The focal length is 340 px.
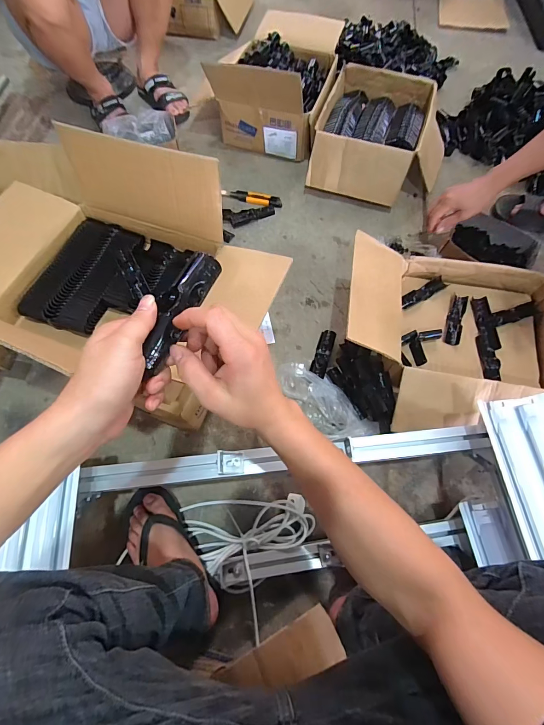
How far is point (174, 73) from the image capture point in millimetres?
1295

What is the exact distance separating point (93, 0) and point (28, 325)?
3.421ft

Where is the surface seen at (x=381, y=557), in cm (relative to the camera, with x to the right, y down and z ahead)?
(10.1, 18.0, 31.2)

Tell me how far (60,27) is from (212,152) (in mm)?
443

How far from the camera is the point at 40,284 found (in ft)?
2.070

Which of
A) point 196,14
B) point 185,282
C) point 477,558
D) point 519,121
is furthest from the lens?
point 196,14

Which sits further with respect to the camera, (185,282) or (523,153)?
(523,153)

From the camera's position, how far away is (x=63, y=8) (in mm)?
785

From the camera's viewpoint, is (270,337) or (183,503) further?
(270,337)

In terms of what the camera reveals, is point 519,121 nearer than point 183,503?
No

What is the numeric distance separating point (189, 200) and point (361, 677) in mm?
688

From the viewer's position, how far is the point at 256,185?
106.4 centimetres

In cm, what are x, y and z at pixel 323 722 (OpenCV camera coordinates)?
(5.0, 35.0, 33.0)

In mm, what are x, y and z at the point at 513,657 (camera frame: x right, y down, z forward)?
(174, 213, 244)

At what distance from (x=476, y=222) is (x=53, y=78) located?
1.509m

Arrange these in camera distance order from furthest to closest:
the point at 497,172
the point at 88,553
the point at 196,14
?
1. the point at 196,14
2. the point at 497,172
3. the point at 88,553

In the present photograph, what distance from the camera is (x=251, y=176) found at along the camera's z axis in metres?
1.074

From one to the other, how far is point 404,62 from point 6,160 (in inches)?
50.62

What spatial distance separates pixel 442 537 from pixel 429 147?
3.455 feet

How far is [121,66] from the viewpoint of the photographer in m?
1.183

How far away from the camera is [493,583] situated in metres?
0.341

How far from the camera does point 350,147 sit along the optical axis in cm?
92.3

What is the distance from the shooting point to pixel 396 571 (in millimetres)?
307
